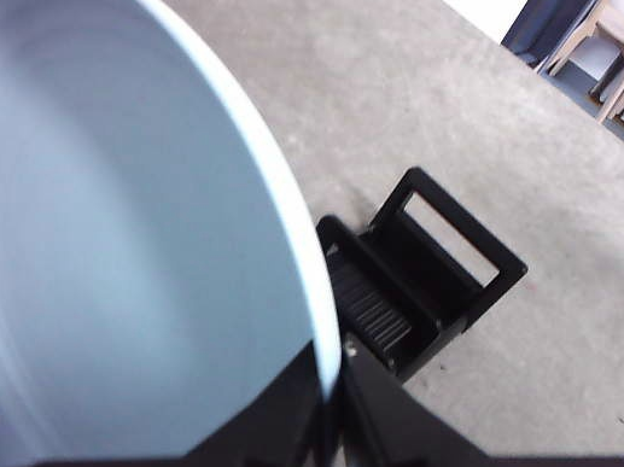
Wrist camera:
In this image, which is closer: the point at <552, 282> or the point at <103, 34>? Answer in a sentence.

Weighing the point at <552, 282> against the point at <103, 34> for camera distance, the nearer is the point at <103, 34>.

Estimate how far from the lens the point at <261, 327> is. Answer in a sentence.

Seen from the camera, the point at <261, 327> lies at a depth of 0.142 meters.

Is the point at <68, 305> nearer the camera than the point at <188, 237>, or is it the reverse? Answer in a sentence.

Of the point at <68, 305> and the point at <188, 237>, the lower depth value goes to the point at <188, 237>.

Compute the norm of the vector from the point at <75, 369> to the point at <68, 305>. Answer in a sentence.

As the crow flies, the point at <75, 369> to the point at <68, 305> is 0.022 meters.

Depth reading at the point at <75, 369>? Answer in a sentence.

The z-distance from the camera to the point at <75, 369> is 0.187 meters.

